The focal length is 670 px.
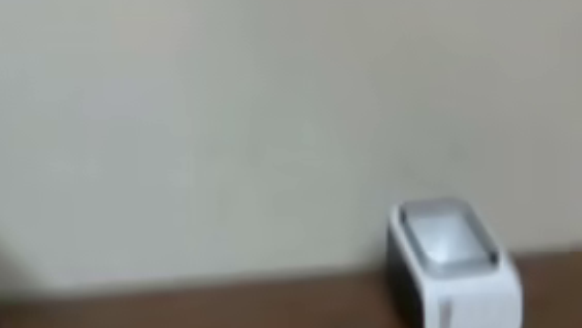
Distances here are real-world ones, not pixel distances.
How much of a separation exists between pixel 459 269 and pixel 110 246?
314 millimetres

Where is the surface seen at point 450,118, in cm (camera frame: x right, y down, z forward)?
(16.1, -4.6, 66.7)

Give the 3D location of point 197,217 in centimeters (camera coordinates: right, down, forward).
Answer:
(-8.8, 4.9, 64.3)

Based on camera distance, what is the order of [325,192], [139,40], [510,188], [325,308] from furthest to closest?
[510,188] → [325,192] → [325,308] → [139,40]

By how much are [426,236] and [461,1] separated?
22.9 cm

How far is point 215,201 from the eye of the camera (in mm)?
642

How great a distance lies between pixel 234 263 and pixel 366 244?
0.440 ft

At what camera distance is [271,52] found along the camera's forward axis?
610 millimetres

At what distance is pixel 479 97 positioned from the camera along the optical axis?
66.7 centimetres

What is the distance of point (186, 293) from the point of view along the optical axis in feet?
2.103

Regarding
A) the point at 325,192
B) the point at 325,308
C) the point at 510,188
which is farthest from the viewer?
the point at 510,188

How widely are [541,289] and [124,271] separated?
40.0 cm

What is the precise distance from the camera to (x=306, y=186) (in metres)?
0.656

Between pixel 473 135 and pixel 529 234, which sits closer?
pixel 473 135

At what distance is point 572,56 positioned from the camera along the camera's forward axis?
0.674 meters

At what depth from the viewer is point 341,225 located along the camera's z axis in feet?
2.221

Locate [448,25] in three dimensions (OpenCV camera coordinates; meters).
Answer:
(0.154, -0.134, 0.637)

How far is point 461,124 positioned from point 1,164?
1.419ft

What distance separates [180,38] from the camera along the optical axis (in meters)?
0.589

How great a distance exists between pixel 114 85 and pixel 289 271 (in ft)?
0.819

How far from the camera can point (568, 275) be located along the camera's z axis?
0.686 m

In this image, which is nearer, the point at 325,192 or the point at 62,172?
the point at 62,172

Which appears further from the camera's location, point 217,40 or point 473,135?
point 473,135
